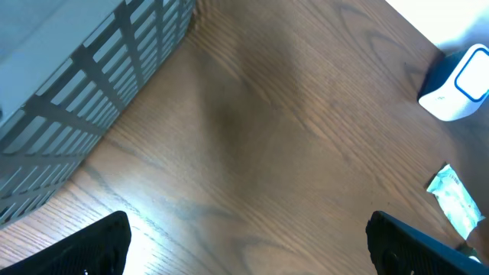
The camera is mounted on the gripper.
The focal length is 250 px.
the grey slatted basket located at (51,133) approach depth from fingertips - 9.4 centimetres
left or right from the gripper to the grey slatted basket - left
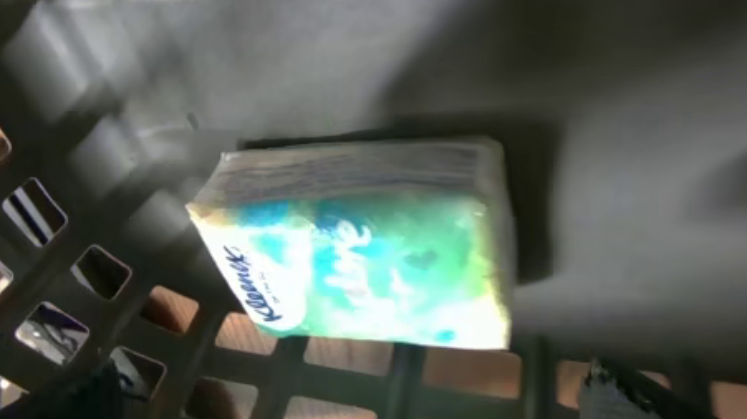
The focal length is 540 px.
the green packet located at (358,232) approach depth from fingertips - 3.3 centimetres
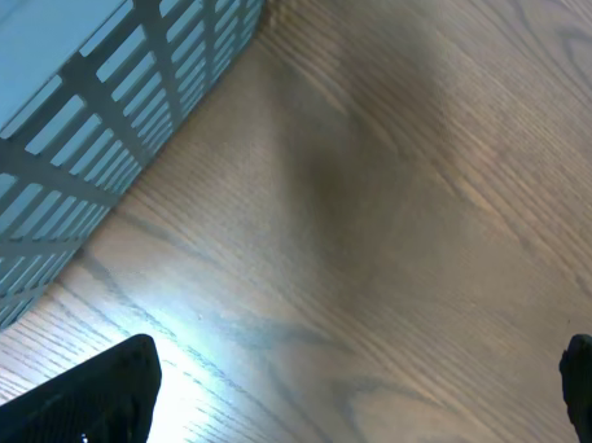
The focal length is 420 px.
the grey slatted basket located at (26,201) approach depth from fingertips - 9.6 centimetres
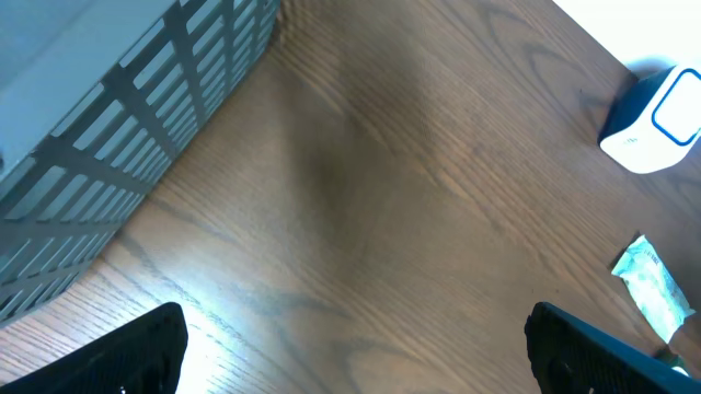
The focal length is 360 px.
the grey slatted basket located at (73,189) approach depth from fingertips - 9.3 centimetres
